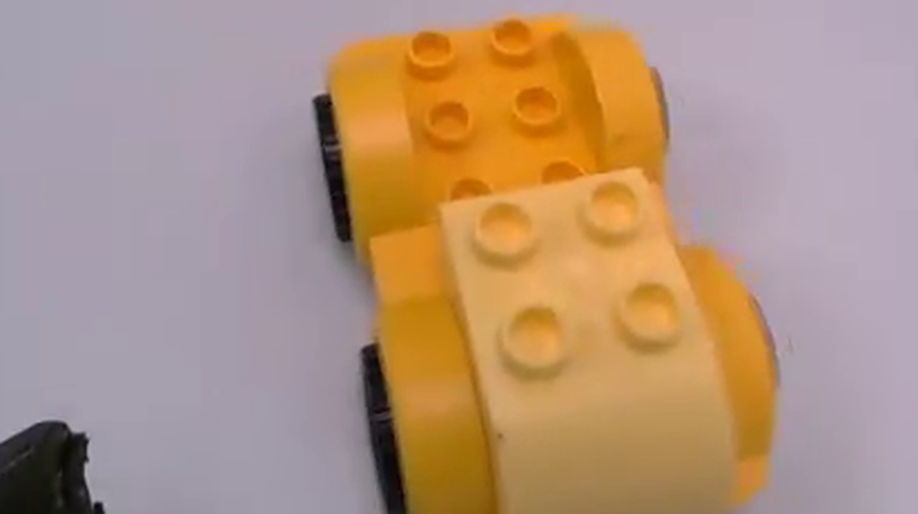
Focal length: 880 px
How far do I shift left or right to line up with the pale yellow block at (589, 343)? Right by 1.0 centimetres
How far does the pale yellow block at (589, 343) lie from the point of view of this shot? 11.5 centimetres
